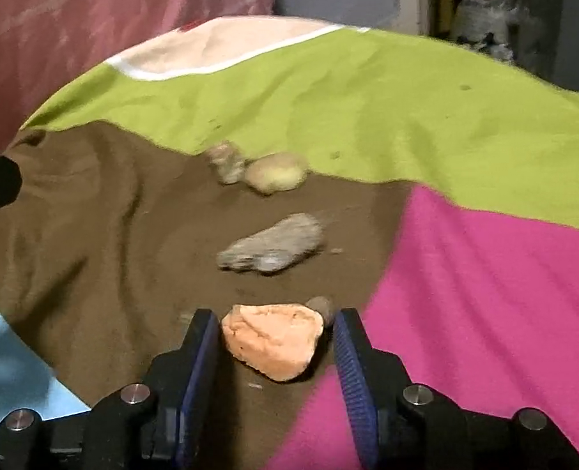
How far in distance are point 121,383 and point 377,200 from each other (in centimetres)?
12.7

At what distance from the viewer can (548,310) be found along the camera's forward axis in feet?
0.388

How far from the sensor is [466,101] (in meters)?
0.216

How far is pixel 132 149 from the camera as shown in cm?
22.5

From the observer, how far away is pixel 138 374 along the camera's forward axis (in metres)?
0.121

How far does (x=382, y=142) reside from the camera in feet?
0.650

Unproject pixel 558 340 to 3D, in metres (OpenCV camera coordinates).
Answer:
(0.094, 0.038, 0.110)

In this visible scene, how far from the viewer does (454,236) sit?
5.85 inches

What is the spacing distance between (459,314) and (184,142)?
18.6 cm

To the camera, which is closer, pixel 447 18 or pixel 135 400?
pixel 135 400

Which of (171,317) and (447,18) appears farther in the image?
(447,18)

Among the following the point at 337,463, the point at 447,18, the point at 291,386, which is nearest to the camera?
the point at 337,463

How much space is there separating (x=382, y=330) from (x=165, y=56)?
0.870 ft

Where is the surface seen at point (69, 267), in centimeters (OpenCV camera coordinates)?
(-10.0, 1.6, 15.9)

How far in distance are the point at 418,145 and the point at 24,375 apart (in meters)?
0.209

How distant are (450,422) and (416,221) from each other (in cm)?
9.9

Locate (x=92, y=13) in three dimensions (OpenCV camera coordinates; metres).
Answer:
(-0.186, -0.210, 0.297)

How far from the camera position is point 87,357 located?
0.126 meters

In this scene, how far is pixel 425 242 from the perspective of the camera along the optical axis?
0.148m

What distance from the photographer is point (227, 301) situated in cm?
14.4

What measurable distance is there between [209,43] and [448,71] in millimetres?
186

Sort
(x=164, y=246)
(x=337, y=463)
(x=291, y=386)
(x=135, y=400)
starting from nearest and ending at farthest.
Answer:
(x=135, y=400), (x=337, y=463), (x=291, y=386), (x=164, y=246)

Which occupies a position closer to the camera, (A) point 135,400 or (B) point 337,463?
(A) point 135,400
